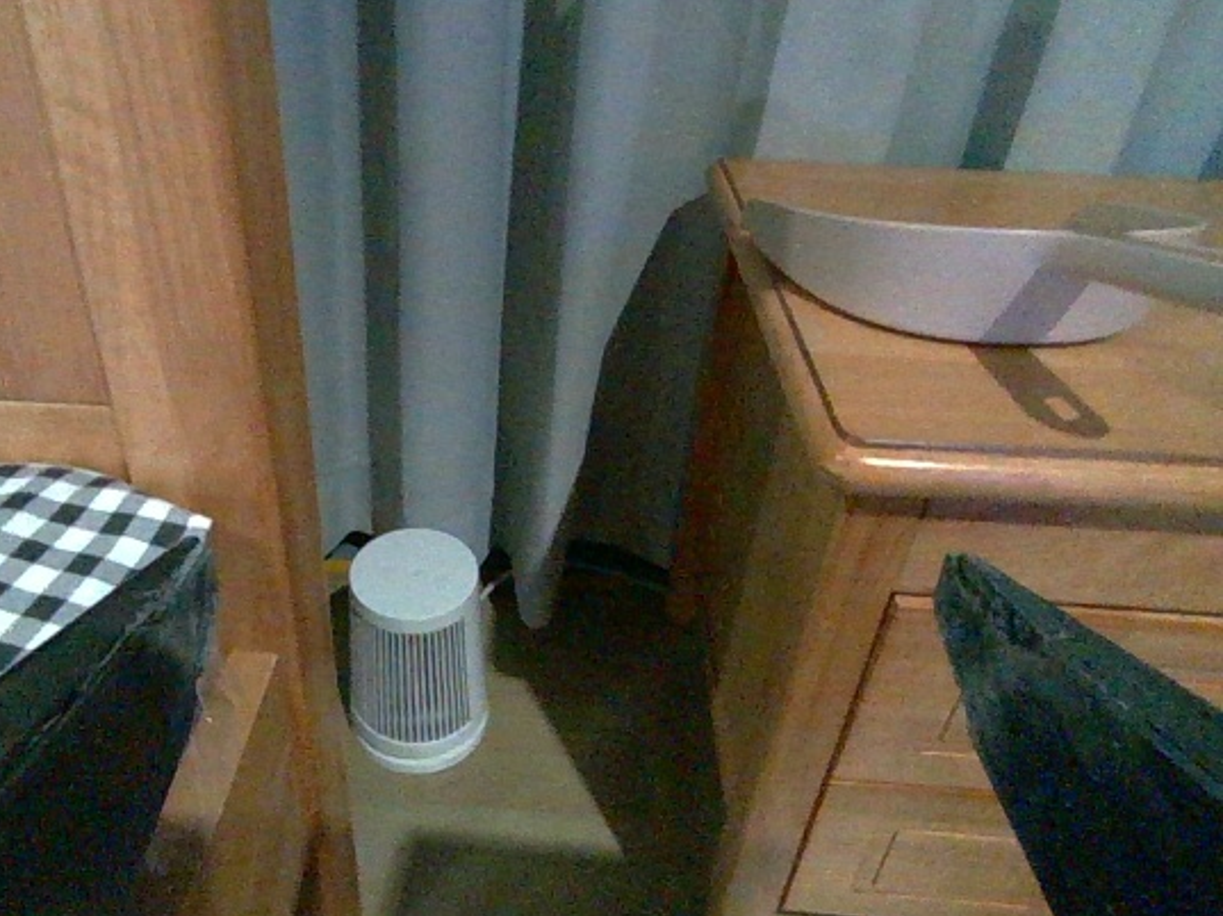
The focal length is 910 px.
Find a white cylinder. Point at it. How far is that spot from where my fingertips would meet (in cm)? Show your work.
Where the fingertips would meet: pixel (572, 579), depth ~ 10.2 cm
White cylinder: pixel (420, 650), depth ~ 76.3 cm
Forward = object depth - fingertip depth = 76.3 - 10.2 = 66.1 cm
Right of the fingertips ~ -7.0 cm
Down from the fingertips ~ 19.9 cm
Distance = sqrt(forward**2 + right**2 + down**2) = sqrt(66.1**2 + (-7.0)**2 + 19.9**2) = 69.4 cm
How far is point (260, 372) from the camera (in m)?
0.34
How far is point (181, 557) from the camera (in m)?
0.10
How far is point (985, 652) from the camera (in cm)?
9.4
